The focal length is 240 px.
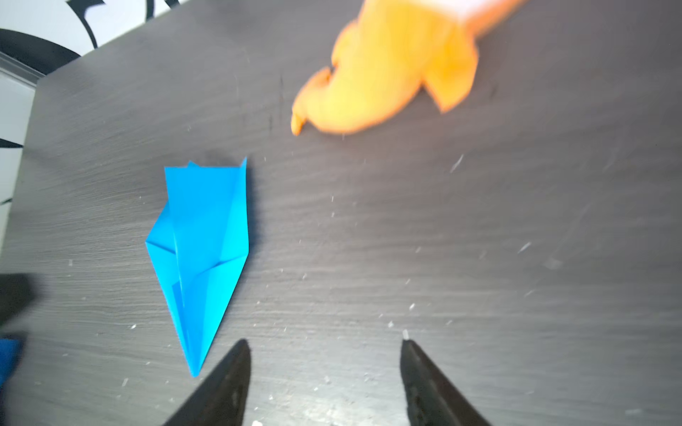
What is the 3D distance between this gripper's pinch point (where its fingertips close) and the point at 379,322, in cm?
10.9

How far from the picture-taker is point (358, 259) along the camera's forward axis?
20.5cm

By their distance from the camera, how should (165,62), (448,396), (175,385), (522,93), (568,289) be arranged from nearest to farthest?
(448,396)
(568,289)
(522,93)
(175,385)
(165,62)

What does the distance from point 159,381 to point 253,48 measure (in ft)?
1.237

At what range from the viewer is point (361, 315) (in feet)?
0.644

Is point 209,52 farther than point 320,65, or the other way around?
point 209,52

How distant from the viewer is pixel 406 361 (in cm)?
8.6

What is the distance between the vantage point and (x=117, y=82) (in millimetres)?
401

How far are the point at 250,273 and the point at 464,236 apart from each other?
7.71 inches

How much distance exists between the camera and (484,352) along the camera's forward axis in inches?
6.43

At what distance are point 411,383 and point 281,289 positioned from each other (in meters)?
0.162

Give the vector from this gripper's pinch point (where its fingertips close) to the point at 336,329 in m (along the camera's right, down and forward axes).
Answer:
(0.008, 0.040, 0.107)

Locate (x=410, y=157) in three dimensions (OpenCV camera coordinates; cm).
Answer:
(7.1, -4.6, 20.4)

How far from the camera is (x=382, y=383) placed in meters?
0.182

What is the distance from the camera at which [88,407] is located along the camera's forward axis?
0.293 metres

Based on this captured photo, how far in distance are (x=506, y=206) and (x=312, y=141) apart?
174 millimetres

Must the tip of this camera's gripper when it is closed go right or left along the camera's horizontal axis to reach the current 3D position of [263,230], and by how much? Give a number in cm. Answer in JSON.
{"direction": "left", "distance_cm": 6.4}

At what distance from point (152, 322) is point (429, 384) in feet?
1.060

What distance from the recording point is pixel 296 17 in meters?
0.280

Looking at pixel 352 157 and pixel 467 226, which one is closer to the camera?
pixel 467 226

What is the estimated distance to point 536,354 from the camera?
154 mm

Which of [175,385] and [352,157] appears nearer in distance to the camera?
[352,157]

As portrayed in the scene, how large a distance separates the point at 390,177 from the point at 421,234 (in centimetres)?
5.2

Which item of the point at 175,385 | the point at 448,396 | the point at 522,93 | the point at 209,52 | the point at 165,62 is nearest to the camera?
the point at 448,396

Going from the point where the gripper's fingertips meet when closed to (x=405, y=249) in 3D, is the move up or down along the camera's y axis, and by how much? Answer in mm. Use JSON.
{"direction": "up", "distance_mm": 24}

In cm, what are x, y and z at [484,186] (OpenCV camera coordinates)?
(11.9, -2.0, 18.0)

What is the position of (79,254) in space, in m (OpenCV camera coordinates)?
(-0.370, 0.055, 0.355)
